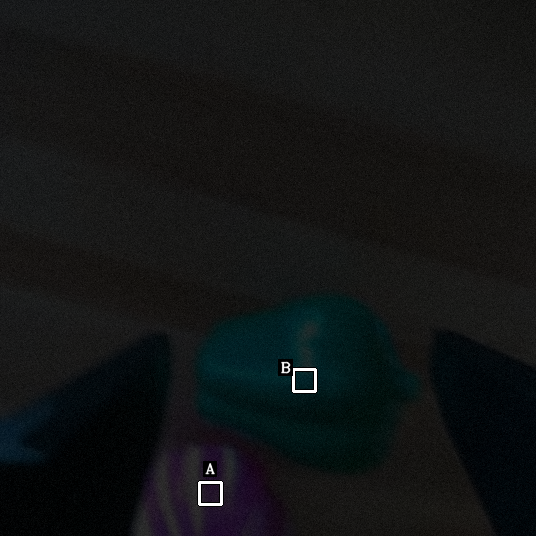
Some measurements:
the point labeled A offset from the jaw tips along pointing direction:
0.2 in
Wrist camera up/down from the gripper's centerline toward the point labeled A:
Down
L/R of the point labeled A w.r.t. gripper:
Left
